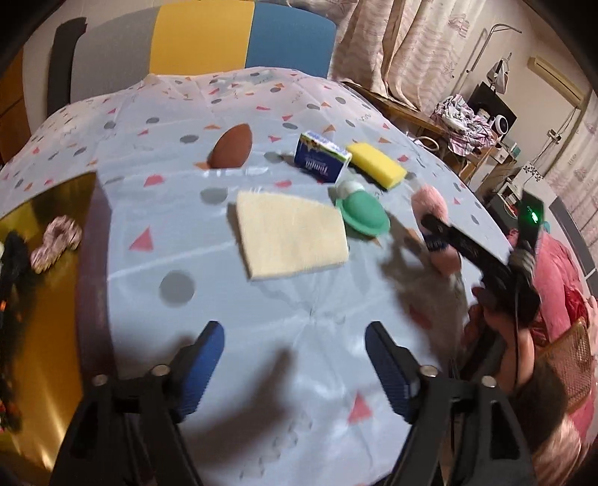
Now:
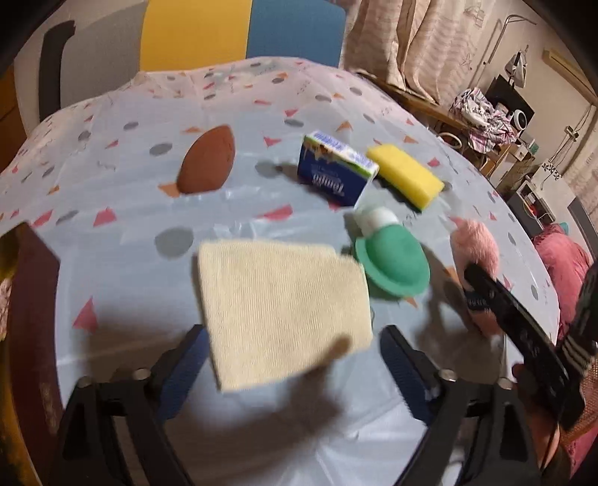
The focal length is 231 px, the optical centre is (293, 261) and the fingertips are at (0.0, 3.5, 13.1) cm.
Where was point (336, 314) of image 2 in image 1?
[324, 237]
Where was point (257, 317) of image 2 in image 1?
[275, 235]
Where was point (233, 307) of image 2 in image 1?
[260, 228]
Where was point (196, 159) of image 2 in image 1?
[224, 145]
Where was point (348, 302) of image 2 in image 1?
[332, 230]
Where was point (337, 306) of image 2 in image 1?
[325, 232]
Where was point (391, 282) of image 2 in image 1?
[360, 224]
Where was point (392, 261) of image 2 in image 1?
[361, 212]
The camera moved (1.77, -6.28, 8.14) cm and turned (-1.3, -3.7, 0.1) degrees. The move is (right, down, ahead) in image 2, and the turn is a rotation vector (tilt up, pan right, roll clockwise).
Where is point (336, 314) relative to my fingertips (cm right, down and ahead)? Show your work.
Match in image 1: (324, 237)
Lens distortion: small
Without the rotation = (324, 237) rotated by (1.3, 3.7, -0.1) degrees = (339, 231)
Parallax in y = 231 − 314 = -83 px
Pixels from centre = 231 − 261 = -30 px
Depth = (focal length × move down − pixels from centre × move ahead) ÷ parallax = (231 × (-6.28) − (-30) × 8.14) ÷ (-83) = (-1450.68 − (-244.2)) ÷ (-83) = -1206.48 ÷ (-83) = 14.5 cm
Right of the camera ≈ 2.8 cm
Down from the camera ≈ 3.5 cm
Offset = (right, down, depth) − fingertips = (2.8, 3.5, 14.5) − (0.0, 3.5, 13.1) = (2.8, 0.0, 1.4) cm
Would closing now pinch that exact spot? maybe
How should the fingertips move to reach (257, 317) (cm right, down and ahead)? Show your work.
Match in image 1: (275, 235)
Lens distortion: small
Without the rotation = (275, 235) rotated by (1.3, 3.7, -0.1) degrees = (290, 230)
Parallax in y = 230 − 317 = -87 px
Pixels from centre = 230 − 261 = -31 px
Depth = (focal length × move down − pixels from centre × move ahead) ÷ parallax = (231 × (-6.28) − (-31) × 8.14) ÷ (-87) = (-1450.68 − (-252.34)) ÷ (-87) = -1198.34 ÷ (-87) = 13.8 cm
Right of the camera = (x − centre x) × depth ÷ focal length = (257 − 293) × 13.8 ÷ 231 = -2.2 cm
Down from the camera = (y − centre y) × depth ÷ focal length = (317 − 261) × 13.8 ÷ 231 = 3.3 cm
Offset = (right, down, depth) − fingertips = (-2.2, 3.3, 13.8) − (0.0, 3.5, 13.1) = (-2.2, -0.2, 0.7) cm
Would closing now pinch that exact spot? maybe
